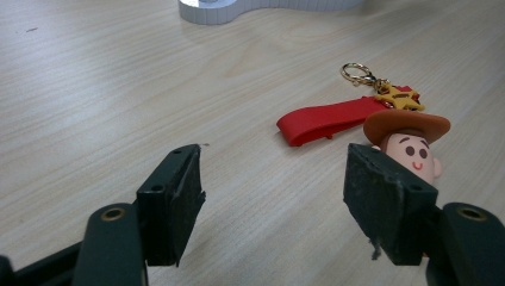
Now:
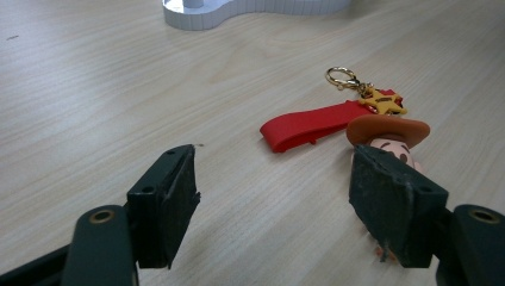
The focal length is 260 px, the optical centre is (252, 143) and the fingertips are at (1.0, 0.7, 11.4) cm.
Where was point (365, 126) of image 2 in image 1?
[383, 121]
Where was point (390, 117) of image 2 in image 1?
[408, 112]
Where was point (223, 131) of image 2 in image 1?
[239, 124]
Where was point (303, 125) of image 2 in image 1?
[319, 120]
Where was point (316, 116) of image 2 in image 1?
[332, 111]
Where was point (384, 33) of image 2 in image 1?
[398, 30]
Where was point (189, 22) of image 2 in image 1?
[205, 16]
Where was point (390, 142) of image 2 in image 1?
[409, 137]
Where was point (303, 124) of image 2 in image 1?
[319, 119]
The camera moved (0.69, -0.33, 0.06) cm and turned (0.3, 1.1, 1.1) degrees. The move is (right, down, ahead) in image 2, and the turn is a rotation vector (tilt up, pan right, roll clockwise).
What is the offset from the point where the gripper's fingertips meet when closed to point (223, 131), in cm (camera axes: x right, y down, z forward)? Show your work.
Same point in image 1: (239, 124)
Lens distortion: small
With the camera's turn undone = (239, 124) rotated by (-0.3, -1.1, -1.1) degrees = (234, 126)
Parallax in x = 234 - 223 = 11 px
Pixels from centre = 234 - 252 = -18 px
Depth = (focal length * move right - pixels from centre * move ahead) / parallax = (260 * 0.69 - (-18) * 0.06) / 11 = (179.4 - (-1.08)) / 11 = 180.48 / 11 = 16.4 cm
Right of the camera = (x - centre x) * depth / focal length = (223 - 252) * 16.4 / 260 = -1.8 cm
Down from the camera = (y - centre y) * depth / focal length = (131 - 143) * 16.4 / 260 = -0.8 cm
Offset = (right, down, depth) - fingertips = (-1.8, -0.8, 16.4) - (1.0, 0.7, 11.4) = (-2.8, -1.5, 5.0) cm
Between the fingers? no
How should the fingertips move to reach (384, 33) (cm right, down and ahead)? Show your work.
Same point in image 1: (398, 30)
Lens distortion: small
With the camera's turn undone = (398, 30) rotated by (-0.3, -1.1, -1.1) degrees = (389, 30)
Parallax in x = 389 - 384 = 5 px, too small to triangulate
Estimated depth ≈ 26.4 cm
Right of the camera = (x - centre x) * depth / focal length = (384 - 252) * 26.4 / 260 = 13.4 cm
Down from the camera = (y - centre y) * depth / focal length = (33 - 143) * 26.4 / 260 = -11.2 cm
Offset = (right, down, depth) - fingertips = (13.4, -11.2, 26.4) - (1.0, 0.7, 11.4) = (12.4, -11.9, 15.0) cm
Between the fingers? no
